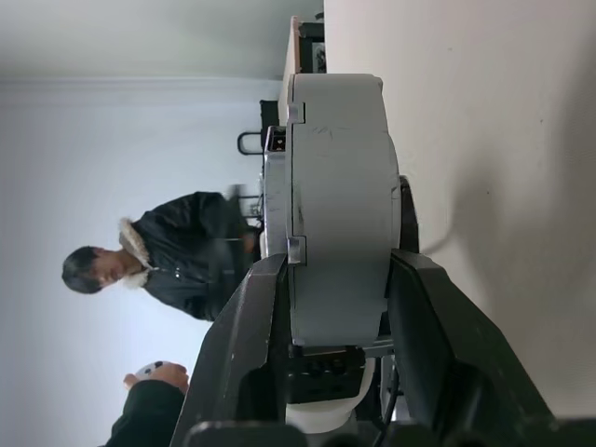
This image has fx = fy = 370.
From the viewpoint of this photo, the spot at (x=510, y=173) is 16.8 cm away.
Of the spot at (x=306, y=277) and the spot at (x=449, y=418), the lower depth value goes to the spot at (x=449, y=418).
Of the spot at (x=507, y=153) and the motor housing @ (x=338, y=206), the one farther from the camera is the spot at (x=507, y=153).
